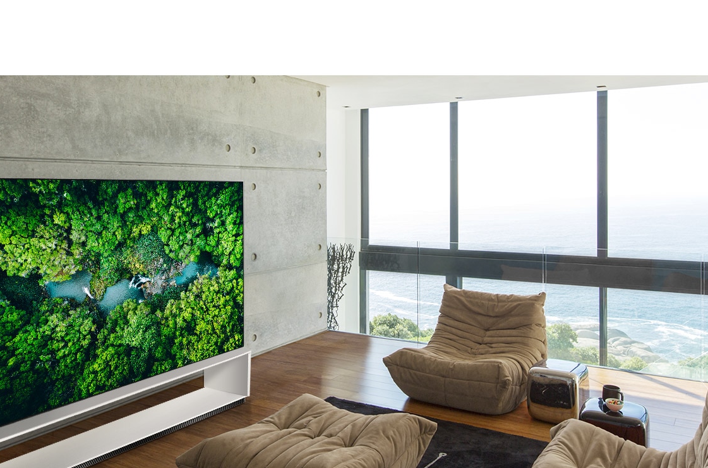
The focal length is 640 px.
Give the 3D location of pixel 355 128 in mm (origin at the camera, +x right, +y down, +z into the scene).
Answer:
(20, -1436, 8673)

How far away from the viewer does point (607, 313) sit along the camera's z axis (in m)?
5.48

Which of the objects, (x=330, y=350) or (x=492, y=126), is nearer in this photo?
(x=330, y=350)

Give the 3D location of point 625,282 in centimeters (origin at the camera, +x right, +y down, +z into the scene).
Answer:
(227, 40, 552)

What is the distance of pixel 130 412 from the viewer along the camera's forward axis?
4265 mm

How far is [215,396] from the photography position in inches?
178

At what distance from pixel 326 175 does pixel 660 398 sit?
13.6 feet

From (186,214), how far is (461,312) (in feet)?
7.42

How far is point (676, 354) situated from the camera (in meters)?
5.26

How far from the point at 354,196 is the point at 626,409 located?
555cm

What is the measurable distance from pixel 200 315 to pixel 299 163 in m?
2.22

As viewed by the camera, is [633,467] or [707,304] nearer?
[633,467]

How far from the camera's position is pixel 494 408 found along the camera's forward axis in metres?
4.29

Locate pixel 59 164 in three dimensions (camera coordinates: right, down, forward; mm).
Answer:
(-1805, -423, 3796)

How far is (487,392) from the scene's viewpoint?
4.27 m

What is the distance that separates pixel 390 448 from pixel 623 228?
5.29 meters

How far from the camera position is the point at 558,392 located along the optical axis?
424 centimetres

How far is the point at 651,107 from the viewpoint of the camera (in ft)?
23.5

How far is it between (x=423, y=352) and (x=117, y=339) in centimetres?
211

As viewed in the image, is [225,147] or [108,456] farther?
[225,147]

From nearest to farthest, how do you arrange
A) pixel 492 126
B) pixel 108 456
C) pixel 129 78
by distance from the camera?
pixel 108 456 < pixel 129 78 < pixel 492 126

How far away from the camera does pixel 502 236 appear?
26.6 feet

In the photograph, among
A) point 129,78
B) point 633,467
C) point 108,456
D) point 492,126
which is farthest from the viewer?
point 492,126
